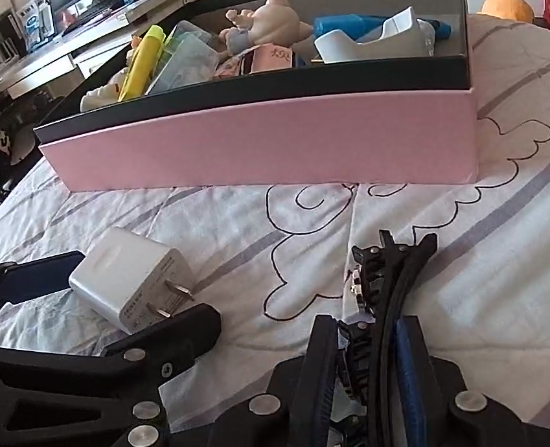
The camera's distance to the spot at pixel (151, 127) comes out to 19.7cm.
The real-world distance between the spot at pixel (151, 127) and the spot at pixel (243, 304) is approximately 10.6cm.
The camera sees the spot at pixel (72, 67) at a depth of 113.2cm.
Comparing how far the spot at pixel (243, 304) and the spot at pixel (289, 190) are from the camera, the farther is the spot at pixel (289, 190).
Weighing the spot at pixel (208, 256) against the spot at pixel (69, 394) for camera distance, the nearer is the spot at pixel (69, 394).
The range from the camera to the spot at pixel (521, 250) is 12.1cm.
